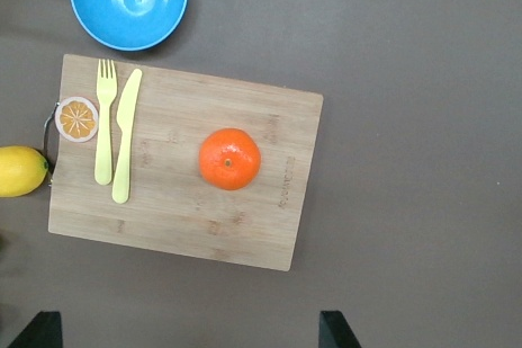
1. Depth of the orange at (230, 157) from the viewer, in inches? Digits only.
19.7
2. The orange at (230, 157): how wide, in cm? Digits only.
7.1
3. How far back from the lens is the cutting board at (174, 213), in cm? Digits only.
57.4
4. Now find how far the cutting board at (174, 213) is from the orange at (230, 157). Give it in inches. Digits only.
5.0
